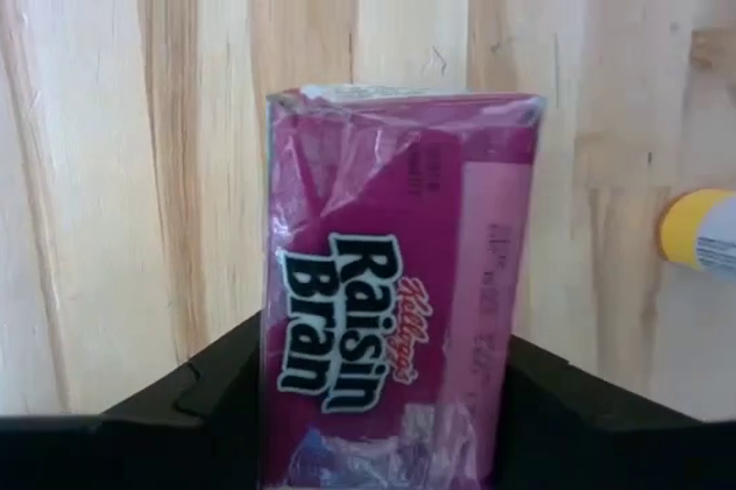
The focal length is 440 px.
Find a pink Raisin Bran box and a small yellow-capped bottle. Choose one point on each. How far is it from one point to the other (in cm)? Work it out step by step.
Pink Raisin Bran box: pixel (400, 164), depth ≈ 6.5 cm
Small yellow-capped bottle: pixel (709, 218), depth ≈ 16.9 cm
Gap in the image plane ≈ 13.8 cm
Depth gap = 16.9 − 6.5 = 10.4 cm
Distance = √(gap in the image plane² + depth gap²) = √(13.8² + 10.4²) = 17.3 cm
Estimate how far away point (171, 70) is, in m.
0.178
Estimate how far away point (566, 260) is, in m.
0.196
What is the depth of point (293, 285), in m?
0.068
